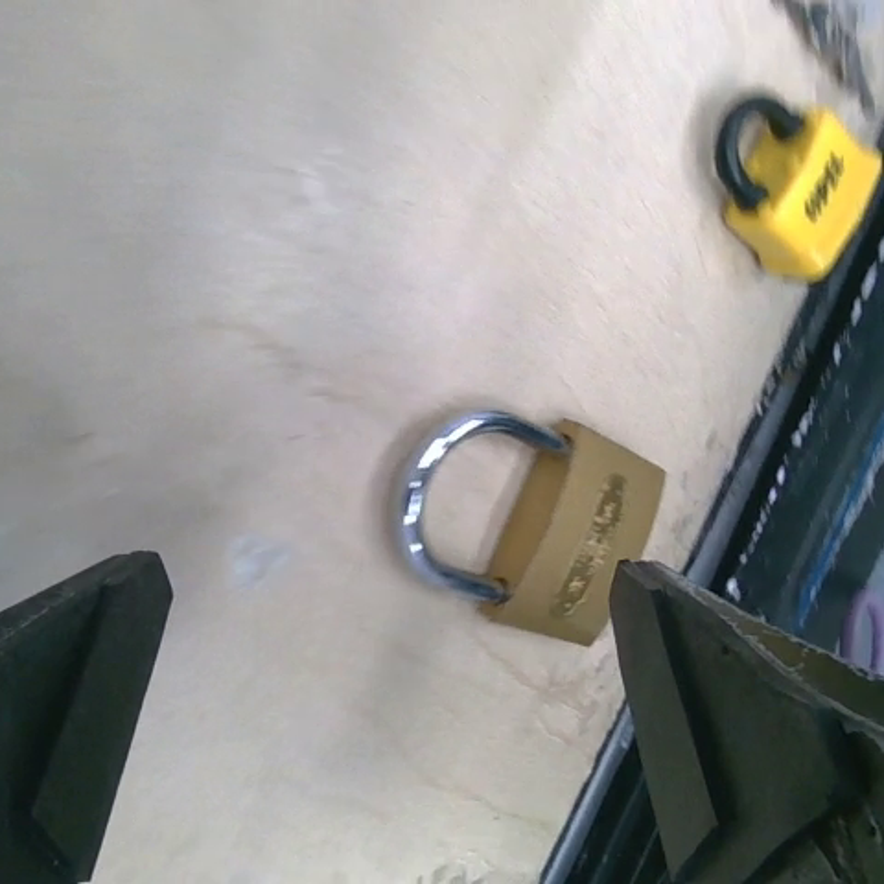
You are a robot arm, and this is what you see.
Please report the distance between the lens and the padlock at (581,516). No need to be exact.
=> 25 cm
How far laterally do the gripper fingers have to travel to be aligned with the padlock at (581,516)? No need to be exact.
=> 6 cm right
